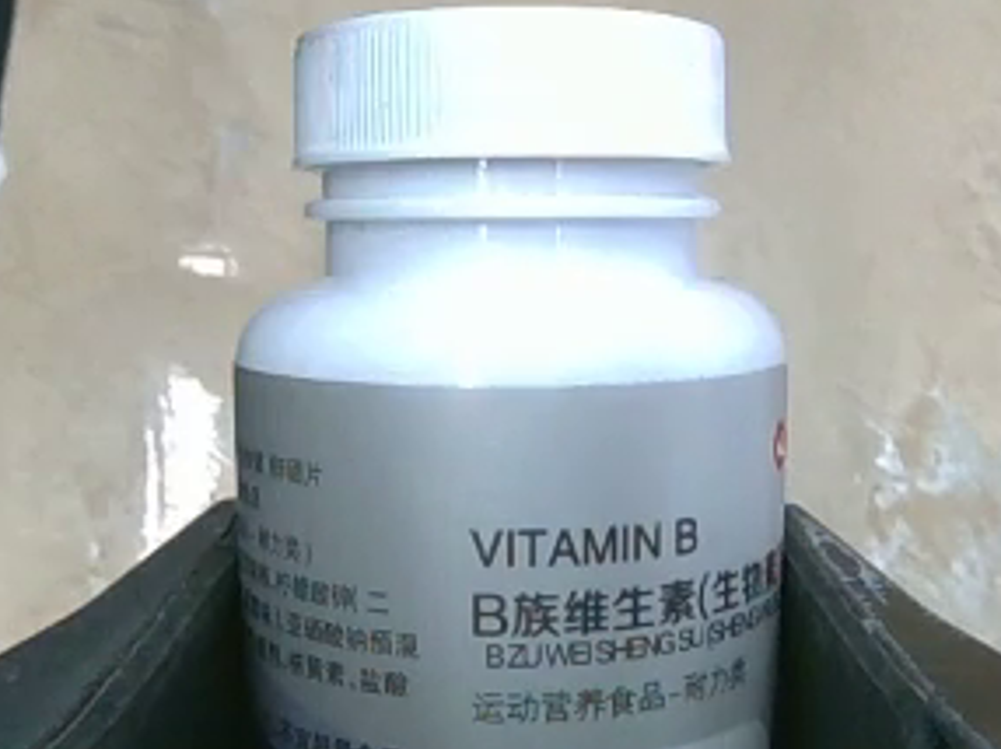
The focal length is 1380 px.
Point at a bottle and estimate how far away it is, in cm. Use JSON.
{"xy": [512, 432], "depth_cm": 10.3}
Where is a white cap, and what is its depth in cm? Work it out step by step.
Location: (442, 82)
Edges: (295, 88), (722, 84)
Span in pixels = sqrt((722 - 295)^2 + (88 - 84)^2) = 427 px
Real span: about 3.6 cm
Distance = focal length * real span / span in pixels = 1380 * 3.6 / 427 = 11.6 cm
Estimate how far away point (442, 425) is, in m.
0.103
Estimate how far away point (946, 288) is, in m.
0.390
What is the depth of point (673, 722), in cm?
10.8
